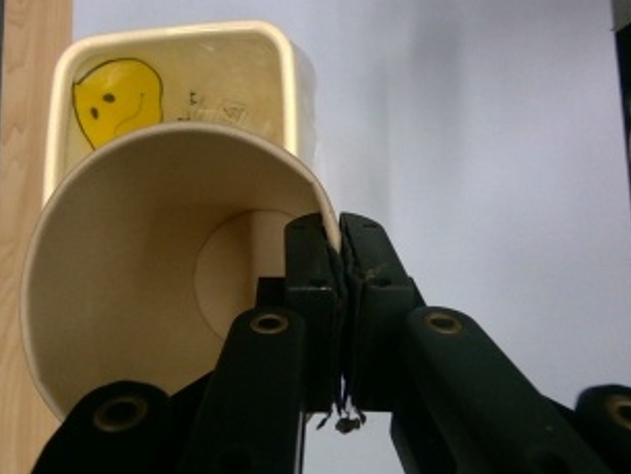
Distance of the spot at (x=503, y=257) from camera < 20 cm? no
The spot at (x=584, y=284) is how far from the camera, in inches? 14.7 in
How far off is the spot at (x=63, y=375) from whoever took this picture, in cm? 9.9 cm
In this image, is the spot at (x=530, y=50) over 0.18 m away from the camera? yes
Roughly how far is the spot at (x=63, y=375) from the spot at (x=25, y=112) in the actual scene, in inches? 18.8 in
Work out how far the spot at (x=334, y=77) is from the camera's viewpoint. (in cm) 41.1 cm
